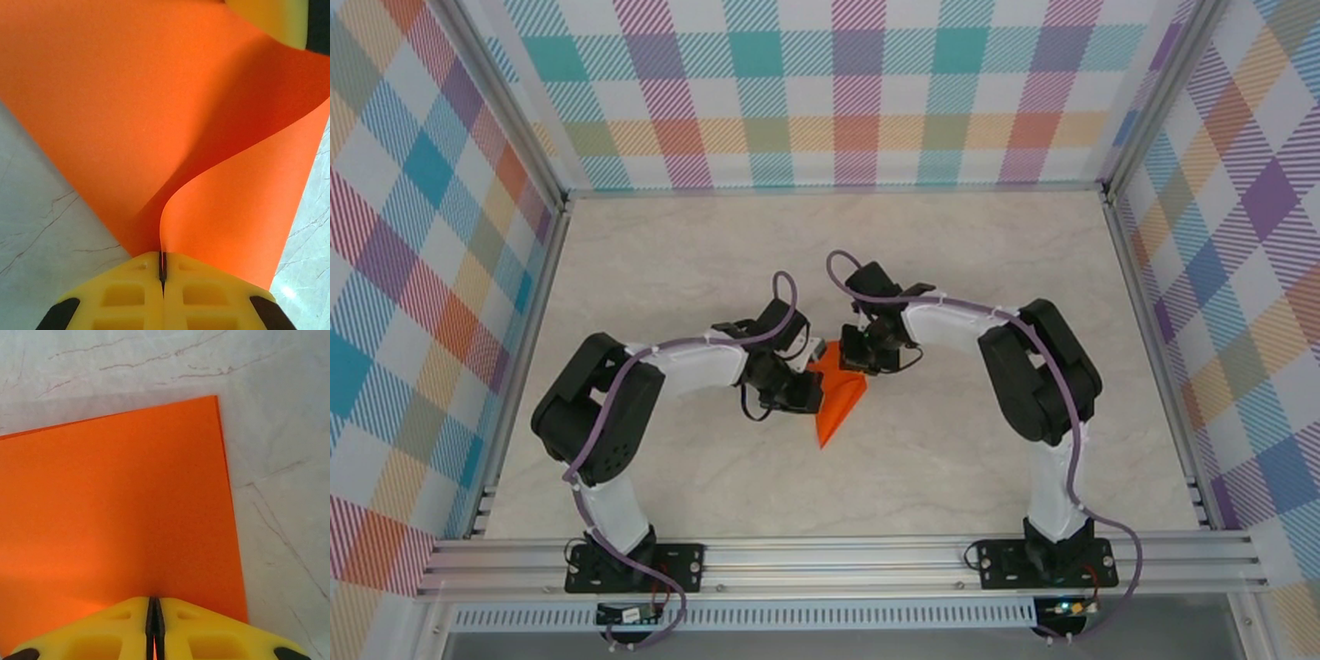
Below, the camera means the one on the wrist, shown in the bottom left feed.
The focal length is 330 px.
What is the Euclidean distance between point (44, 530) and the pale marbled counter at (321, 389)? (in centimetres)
It's about 7.6 centimetres.

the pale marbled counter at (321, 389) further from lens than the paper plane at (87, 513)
Nope.

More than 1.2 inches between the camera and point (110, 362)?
Yep.

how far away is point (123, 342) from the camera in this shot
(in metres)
0.070 metres from the camera.

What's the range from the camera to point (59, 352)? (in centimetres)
About 7.6 centimetres from the camera.

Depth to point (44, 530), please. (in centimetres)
Depth: 9.2 centimetres.

